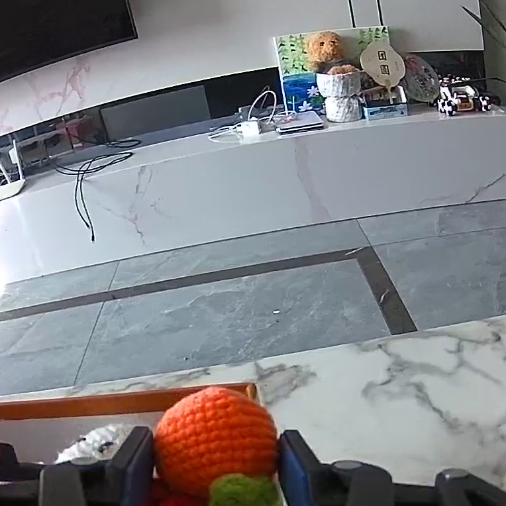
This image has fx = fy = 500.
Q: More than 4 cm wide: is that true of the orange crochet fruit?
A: no
